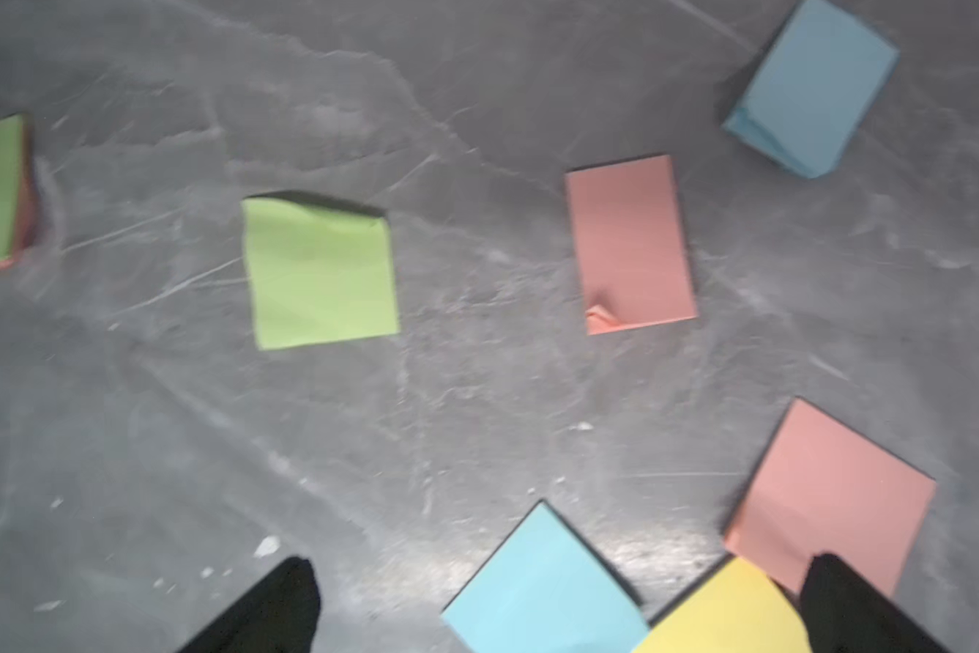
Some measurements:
With respect to the blue page at pixel 548,619, the green page at pixel 318,259 is positioned to the left in the frame.
In this shot, the vertical image direction of the blue page at pixel 548,619 with respect to the green page at pixel 318,259 is down.
